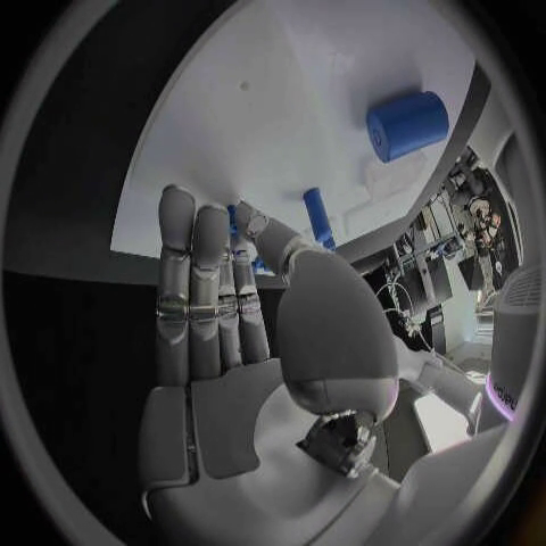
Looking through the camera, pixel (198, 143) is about 0.073 metres away.
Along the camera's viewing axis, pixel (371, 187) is 0.156 metres out.
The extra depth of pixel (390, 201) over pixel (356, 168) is 0.072 metres.
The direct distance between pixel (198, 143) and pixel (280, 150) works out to 0.055 metres.
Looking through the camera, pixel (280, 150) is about 0.095 metres away.
